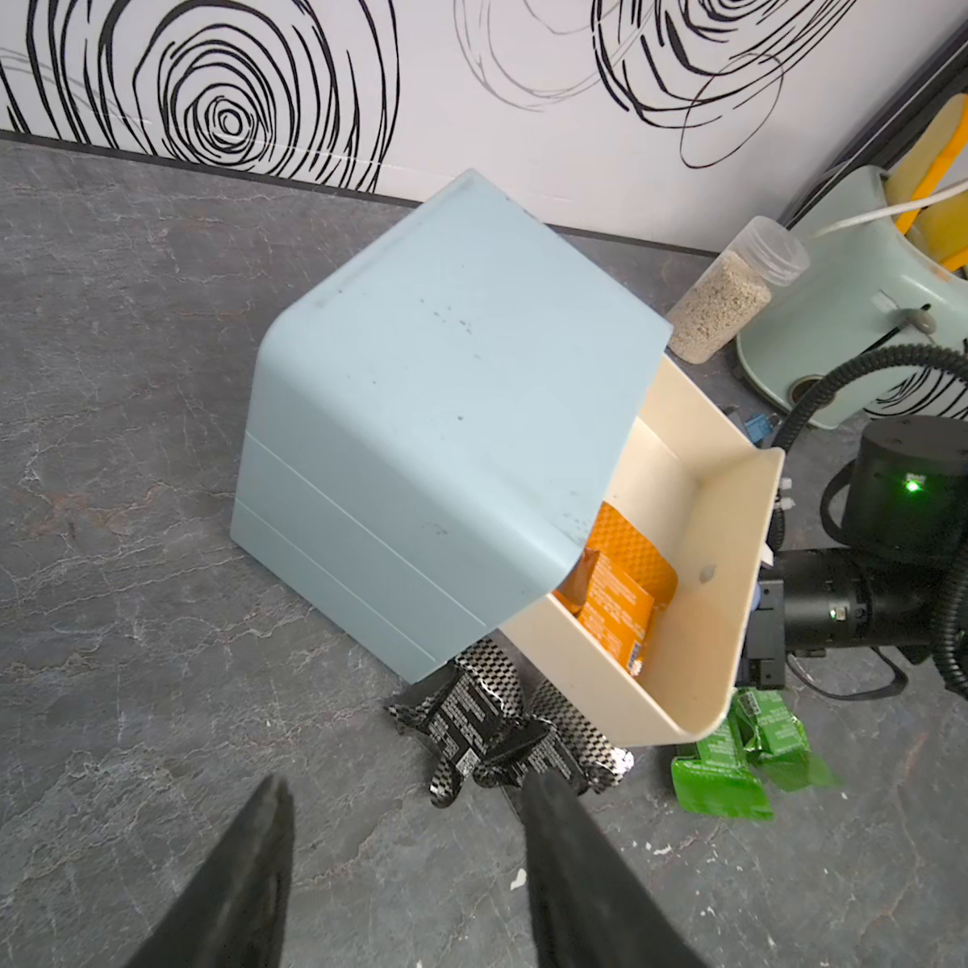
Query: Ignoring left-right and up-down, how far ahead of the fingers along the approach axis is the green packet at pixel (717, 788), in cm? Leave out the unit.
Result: 16.0
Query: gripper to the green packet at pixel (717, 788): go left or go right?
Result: right
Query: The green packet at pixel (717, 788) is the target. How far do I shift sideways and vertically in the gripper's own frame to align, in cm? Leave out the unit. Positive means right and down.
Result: 19.3, 22.1
